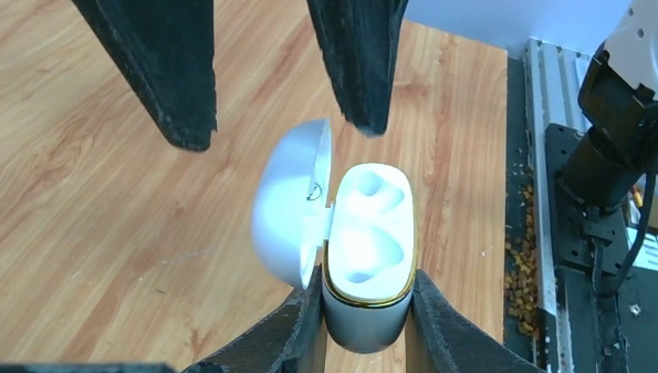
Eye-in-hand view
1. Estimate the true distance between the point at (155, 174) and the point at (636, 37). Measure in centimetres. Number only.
38
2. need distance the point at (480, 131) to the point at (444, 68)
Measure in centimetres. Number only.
12
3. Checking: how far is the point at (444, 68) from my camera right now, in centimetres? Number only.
58
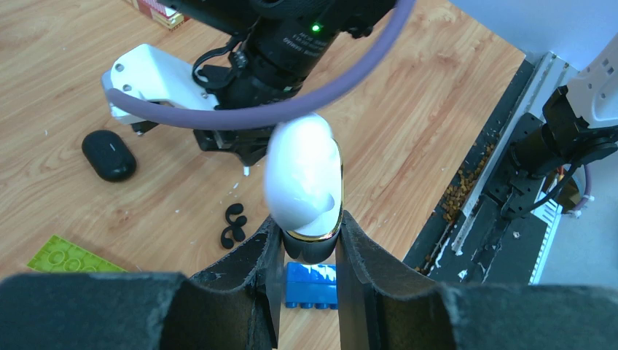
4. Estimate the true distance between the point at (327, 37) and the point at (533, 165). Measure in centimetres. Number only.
40
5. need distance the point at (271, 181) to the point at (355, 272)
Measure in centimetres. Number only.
5
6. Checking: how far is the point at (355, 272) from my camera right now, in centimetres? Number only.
8
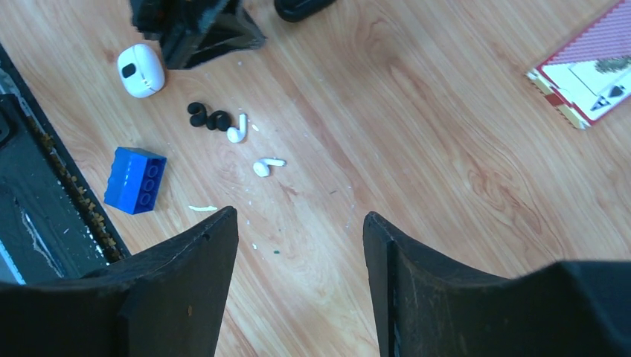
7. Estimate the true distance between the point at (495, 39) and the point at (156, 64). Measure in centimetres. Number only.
34
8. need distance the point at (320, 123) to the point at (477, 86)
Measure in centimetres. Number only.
15
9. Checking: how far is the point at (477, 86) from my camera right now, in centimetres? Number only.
29
